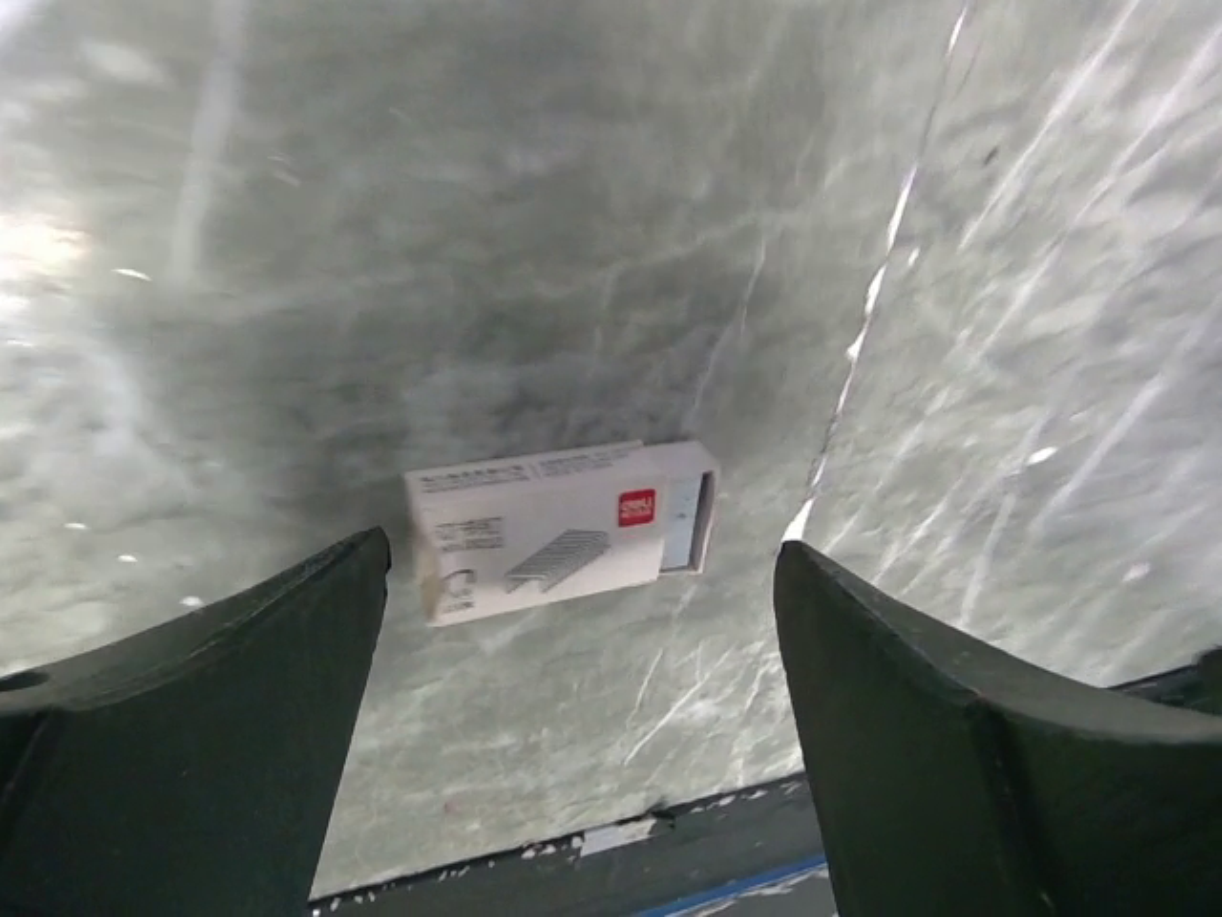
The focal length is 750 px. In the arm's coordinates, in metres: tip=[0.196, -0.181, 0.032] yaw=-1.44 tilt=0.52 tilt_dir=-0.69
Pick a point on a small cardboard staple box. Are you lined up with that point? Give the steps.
Small cardboard staple box: pixel (531, 530)
Spot straight below the gripper: (563, 526)
Gap right in the picture ≈ -0.006 m
Gap up in the picture ≈ 0.000 m
Picture right, in the arm's axes = (cos(yaw), sin(yaw)) = (cos(-1.44), sin(-1.44)) = (0.130, -0.991)
Picture up, in the arm's axes = (-sin(yaw), cos(yaw)) = (0.991, 0.130)
Move = gap right × picture right + gap up × picture up = -0.006 × (0.130, -0.991) + 0.000 × (0.991, 0.130) = (-0.001, 0.006) m
Goal = tip + move = (0.196, -0.181) + (-0.001, 0.006) = (0.195, -0.175) m
Length of the move = √((-0.001)² + 0.006²) = 0.006 m
Lined up (within 0.02 m)? 0.006 < 0.02, so yes
